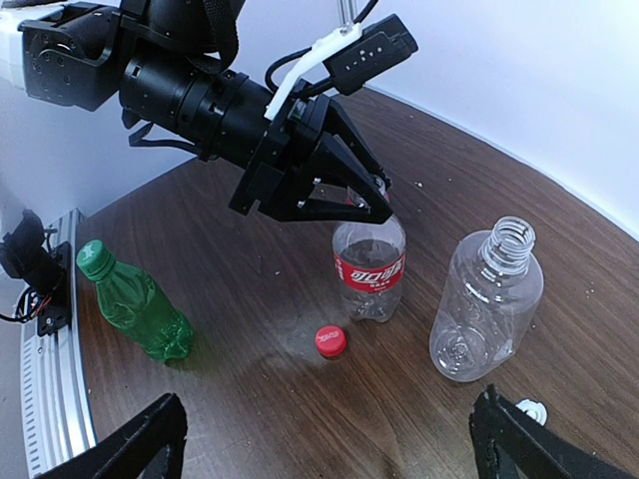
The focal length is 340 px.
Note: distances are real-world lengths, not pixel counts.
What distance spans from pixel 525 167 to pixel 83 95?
0.56 meters

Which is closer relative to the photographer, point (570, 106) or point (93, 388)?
point (93, 388)

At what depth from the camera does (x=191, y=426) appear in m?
0.28

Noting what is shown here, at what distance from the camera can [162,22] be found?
0.15 meters

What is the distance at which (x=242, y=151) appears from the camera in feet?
0.66

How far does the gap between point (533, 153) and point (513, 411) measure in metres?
0.53

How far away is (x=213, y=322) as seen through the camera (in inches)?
14.25

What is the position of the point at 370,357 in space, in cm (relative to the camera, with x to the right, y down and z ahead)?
(4.5, 11.6, 31.0)

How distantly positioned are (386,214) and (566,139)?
39.2cm

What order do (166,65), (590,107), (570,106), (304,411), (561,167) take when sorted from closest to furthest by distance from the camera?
(166,65) < (304,411) < (590,107) < (570,106) < (561,167)

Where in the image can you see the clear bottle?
(486, 304)

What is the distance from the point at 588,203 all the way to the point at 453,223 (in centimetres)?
23.2

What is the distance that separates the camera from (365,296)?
0.29 meters

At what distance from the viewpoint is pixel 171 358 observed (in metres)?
0.32

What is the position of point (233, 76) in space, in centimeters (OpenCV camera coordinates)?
(-5.8, -10.3, 19.5)

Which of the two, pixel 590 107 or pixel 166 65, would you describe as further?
pixel 590 107

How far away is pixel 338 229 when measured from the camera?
275 millimetres

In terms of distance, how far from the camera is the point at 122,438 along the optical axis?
2.44 inches
